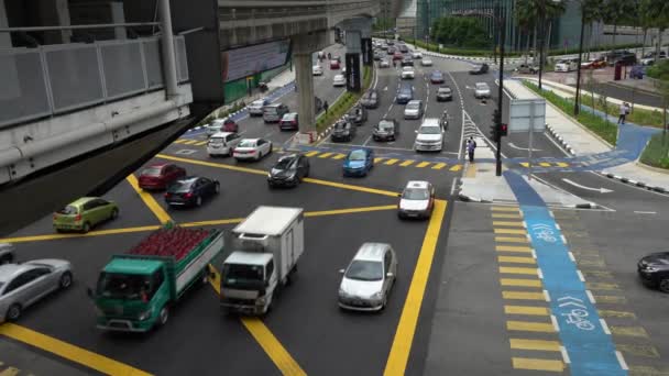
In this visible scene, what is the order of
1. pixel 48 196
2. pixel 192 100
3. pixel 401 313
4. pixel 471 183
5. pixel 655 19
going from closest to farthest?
1. pixel 48 196
2. pixel 192 100
3. pixel 401 313
4. pixel 471 183
5. pixel 655 19

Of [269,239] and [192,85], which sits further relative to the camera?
[269,239]

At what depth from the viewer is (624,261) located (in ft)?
81.0

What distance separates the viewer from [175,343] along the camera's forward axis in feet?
62.8

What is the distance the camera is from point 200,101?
17.3 metres

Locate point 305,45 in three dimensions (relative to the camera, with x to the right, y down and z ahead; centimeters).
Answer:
(-243, -1186, 5131)

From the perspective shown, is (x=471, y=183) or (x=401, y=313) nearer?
(x=401, y=313)

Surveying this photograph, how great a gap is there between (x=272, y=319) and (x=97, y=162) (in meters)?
8.77

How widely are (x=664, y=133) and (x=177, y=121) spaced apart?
1485 inches

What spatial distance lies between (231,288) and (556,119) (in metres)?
46.4

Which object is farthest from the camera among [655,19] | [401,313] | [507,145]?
[655,19]

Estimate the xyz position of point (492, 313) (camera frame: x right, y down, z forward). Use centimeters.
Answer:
(524, 418, 2044)

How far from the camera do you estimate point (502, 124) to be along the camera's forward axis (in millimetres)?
37906

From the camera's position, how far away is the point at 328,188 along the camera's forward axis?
37250 millimetres

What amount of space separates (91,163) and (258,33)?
25.8 metres

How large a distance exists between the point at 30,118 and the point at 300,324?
11.7 m

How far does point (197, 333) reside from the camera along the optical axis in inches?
778

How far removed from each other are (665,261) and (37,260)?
24448 millimetres

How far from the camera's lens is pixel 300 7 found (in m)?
47.6

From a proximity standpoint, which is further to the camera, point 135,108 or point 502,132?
point 502,132

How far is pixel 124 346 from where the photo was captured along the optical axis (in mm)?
19078

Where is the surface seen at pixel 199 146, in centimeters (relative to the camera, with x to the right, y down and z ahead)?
(-1118, -342, 5112)

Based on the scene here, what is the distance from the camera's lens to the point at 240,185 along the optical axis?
3844 cm
